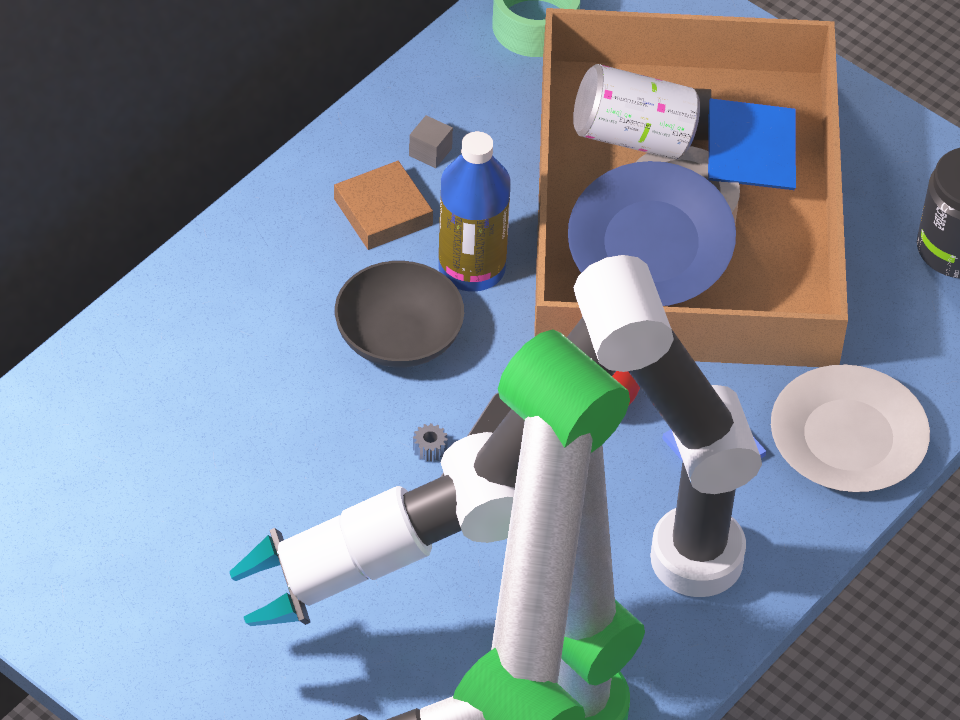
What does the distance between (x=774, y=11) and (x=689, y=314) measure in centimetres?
143.2

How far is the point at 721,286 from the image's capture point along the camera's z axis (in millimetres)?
3241

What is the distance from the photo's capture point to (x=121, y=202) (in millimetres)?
3315

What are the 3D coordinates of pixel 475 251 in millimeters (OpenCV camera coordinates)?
(-4, -106, 3182)

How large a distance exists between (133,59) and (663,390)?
724 millimetres

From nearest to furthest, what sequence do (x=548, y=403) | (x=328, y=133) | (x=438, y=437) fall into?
(x=548, y=403) < (x=438, y=437) < (x=328, y=133)

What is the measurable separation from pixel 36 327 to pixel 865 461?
858 millimetres

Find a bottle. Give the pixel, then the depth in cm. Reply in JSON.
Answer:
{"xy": [474, 216], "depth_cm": 314.1}

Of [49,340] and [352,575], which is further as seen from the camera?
[49,340]

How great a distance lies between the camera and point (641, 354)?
2699 millimetres

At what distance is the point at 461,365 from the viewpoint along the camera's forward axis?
3.173 meters

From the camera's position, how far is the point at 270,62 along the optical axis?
133.97 inches

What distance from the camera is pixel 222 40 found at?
330.0 centimetres

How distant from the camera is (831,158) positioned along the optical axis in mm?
3282

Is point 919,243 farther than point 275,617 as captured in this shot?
Yes

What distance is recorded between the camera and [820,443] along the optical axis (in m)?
3.122

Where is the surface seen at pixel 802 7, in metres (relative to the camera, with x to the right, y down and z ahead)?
(0.446, -0.487, 4.483)

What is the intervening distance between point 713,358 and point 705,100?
0.302 meters

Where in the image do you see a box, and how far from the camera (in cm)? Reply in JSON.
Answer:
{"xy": [383, 205], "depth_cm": 326.6}
